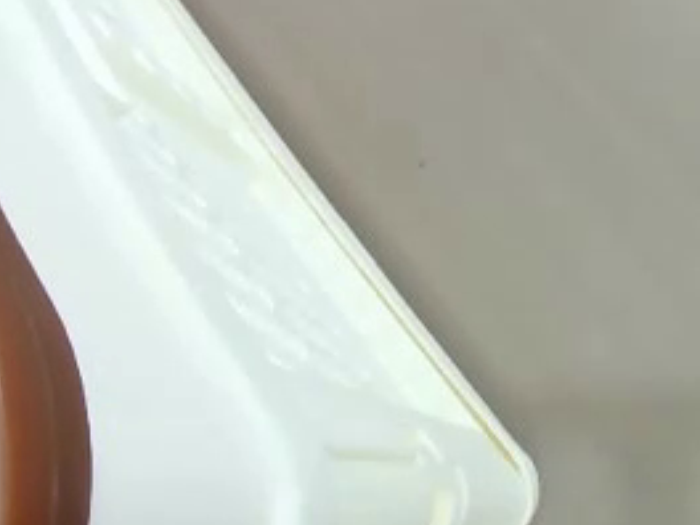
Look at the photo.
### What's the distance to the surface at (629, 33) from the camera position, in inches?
10.3 in

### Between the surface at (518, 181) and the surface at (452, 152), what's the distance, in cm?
2.1 cm

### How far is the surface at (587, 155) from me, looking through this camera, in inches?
10.1 in

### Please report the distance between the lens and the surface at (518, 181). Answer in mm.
261 mm

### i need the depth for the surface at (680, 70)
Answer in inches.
10.0 in

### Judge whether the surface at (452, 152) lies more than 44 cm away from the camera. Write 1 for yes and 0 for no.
0

